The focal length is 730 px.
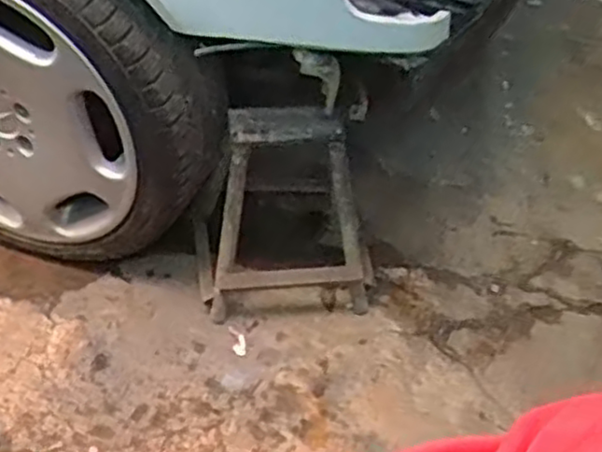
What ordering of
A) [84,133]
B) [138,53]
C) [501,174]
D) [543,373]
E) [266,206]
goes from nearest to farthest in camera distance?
[138,53] → [84,133] → [543,373] → [266,206] → [501,174]

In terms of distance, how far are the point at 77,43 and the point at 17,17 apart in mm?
90

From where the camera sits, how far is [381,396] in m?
1.156

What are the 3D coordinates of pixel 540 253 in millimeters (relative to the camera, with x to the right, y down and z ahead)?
(470, 54, 1448)

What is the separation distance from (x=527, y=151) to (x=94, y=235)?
97.9 cm

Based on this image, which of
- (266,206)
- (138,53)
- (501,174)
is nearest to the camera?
(138,53)

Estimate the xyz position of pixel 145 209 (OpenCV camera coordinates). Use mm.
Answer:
(-244, -26, 1141)

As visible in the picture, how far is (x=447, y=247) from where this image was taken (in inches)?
56.65

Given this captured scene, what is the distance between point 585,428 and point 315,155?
92.4 cm

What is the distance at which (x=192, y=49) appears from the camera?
1007 mm

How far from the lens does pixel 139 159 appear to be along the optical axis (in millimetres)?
1075

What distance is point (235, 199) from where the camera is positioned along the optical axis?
1147mm

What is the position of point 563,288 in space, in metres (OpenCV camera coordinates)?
(0.491, 0.116, 1.386)

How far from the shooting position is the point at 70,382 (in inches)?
44.37

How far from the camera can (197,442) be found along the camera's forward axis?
1.071 metres

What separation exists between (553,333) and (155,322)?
696mm

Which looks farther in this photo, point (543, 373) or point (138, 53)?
point (543, 373)

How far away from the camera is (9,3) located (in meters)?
0.946

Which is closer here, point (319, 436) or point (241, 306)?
point (319, 436)

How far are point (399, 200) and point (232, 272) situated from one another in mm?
403

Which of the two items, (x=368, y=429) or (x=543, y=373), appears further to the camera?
(x=543, y=373)

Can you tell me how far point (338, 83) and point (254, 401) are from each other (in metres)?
0.498

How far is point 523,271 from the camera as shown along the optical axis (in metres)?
1.404
